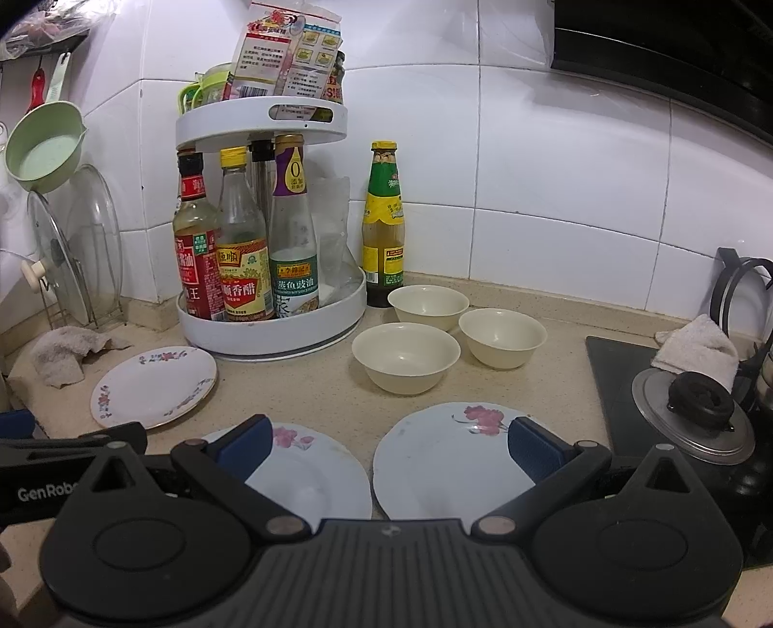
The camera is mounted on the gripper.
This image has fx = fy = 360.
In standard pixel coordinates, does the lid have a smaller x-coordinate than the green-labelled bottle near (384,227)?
no
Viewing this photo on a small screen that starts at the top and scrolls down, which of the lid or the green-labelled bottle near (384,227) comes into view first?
the green-labelled bottle
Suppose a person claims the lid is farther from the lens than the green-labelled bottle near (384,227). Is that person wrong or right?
wrong
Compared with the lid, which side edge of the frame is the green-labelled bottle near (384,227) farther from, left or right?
right
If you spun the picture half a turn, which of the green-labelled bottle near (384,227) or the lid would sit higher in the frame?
the lid
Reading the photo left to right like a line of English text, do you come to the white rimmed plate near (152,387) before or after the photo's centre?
before
